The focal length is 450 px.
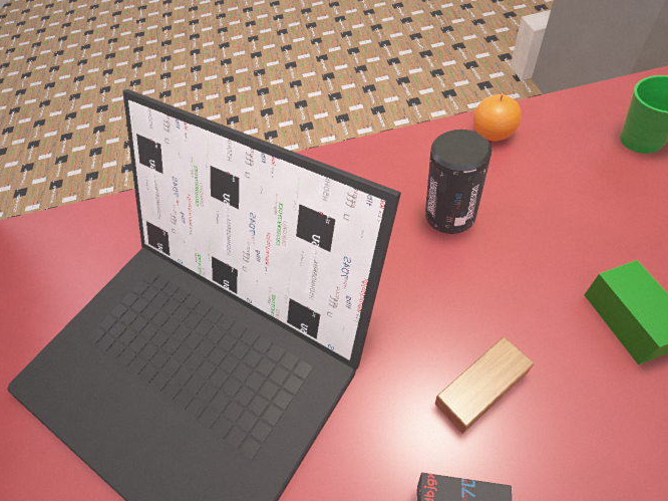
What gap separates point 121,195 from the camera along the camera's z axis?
70.1cm

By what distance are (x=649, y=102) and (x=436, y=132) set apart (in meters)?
0.28

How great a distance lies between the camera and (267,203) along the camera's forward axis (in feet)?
1.50

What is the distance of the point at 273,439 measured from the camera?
45.7 centimetres

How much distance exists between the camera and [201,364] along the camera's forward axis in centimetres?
51.2

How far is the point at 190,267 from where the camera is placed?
0.58 m

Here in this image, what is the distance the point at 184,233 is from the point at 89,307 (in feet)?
0.53

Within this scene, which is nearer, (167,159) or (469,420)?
(469,420)

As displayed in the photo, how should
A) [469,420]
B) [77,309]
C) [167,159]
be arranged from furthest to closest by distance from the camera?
[77,309] > [167,159] > [469,420]

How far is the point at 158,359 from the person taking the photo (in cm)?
52.0

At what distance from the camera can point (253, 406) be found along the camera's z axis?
47.8cm

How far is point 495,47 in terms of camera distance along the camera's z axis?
2186 mm

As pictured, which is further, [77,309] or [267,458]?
[77,309]

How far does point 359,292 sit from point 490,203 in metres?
0.28

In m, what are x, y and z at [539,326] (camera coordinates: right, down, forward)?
(0.228, 0.085, 0.508)

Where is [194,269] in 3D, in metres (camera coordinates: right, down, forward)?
(-0.180, 0.025, 0.575)

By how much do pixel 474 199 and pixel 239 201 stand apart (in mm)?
275
